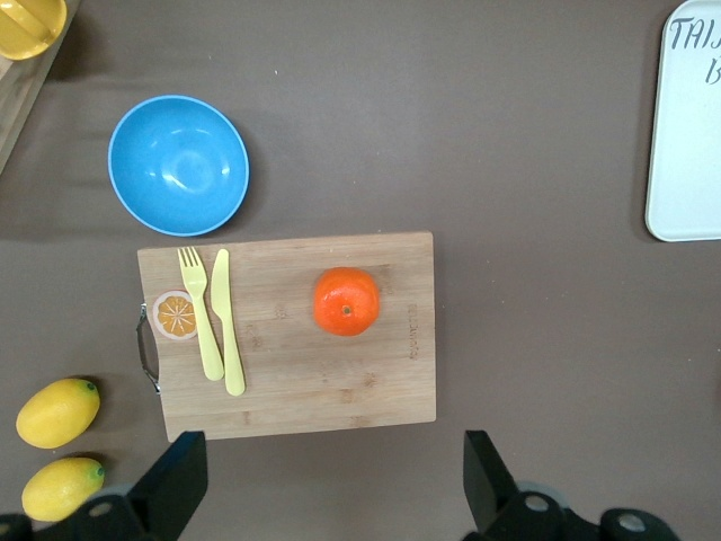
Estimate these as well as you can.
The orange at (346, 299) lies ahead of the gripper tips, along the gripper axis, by 0.28 m.
